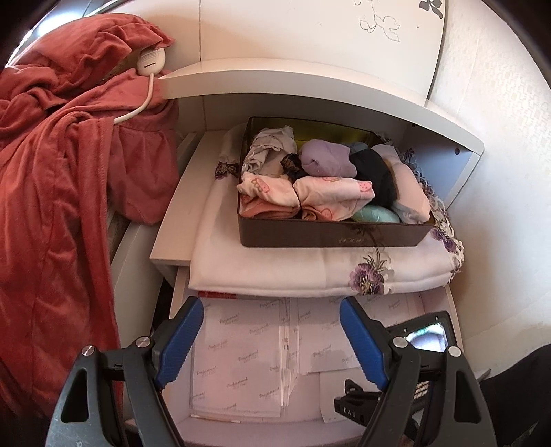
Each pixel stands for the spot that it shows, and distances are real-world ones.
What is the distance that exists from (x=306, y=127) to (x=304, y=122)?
0.47 inches

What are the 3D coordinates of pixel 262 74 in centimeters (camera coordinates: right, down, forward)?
(-1.1, -18.4, 18.8)

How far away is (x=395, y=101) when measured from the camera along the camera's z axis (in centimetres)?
19.7

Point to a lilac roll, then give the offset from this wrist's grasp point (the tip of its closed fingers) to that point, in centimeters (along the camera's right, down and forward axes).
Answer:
(327,157), offset (6.6, -12.8, 10.1)

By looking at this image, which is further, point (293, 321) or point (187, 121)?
point (187, 121)

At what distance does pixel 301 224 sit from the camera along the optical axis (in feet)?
0.74

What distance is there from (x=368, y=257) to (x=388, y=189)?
0.311ft

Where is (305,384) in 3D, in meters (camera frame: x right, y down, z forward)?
(0.050, 0.215, 0.251)

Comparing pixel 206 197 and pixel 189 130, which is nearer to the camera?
pixel 206 197

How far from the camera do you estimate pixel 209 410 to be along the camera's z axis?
0.22 m

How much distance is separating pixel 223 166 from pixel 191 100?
0.24 m

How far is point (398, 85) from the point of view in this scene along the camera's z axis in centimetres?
32.7

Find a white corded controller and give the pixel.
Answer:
(151, 60)

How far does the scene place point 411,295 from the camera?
340mm

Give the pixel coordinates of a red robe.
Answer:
(58, 179)

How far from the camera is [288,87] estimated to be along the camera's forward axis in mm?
201

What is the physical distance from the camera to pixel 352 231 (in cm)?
23.9

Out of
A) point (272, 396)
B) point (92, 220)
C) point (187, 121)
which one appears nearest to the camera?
point (92, 220)

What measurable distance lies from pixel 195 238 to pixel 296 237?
0.408 feet

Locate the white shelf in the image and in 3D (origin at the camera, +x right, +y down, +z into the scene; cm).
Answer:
(310, 79), at (4.4, -18.1, 19.1)

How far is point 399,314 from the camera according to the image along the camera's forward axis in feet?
1.04

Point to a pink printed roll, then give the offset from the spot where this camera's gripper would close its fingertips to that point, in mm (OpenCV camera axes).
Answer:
[330,194], offset (63, -80, 87)

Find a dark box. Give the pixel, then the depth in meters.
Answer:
[330,237], 0.244 meters
